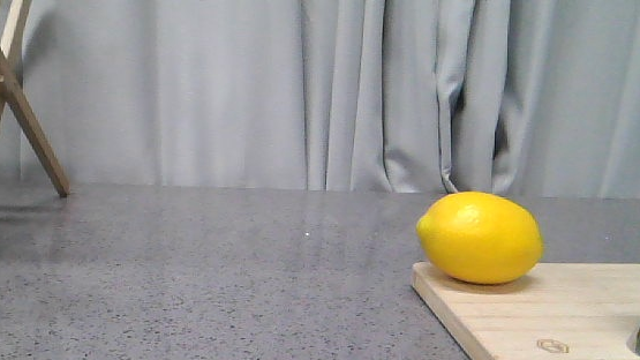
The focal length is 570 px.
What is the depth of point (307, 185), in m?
0.785
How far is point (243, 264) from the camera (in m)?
0.492
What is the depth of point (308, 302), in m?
0.421
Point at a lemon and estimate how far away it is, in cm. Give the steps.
Location: (480, 237)
Edge pixels: (419, 238), (542, 238)
Apparent size = 542 - 419 = 123 px
True size ≈ 8.2 cm
Distance from the camera = focal length × true size / apparent size = 570 × 8.2 / 123 = 38.0 cm
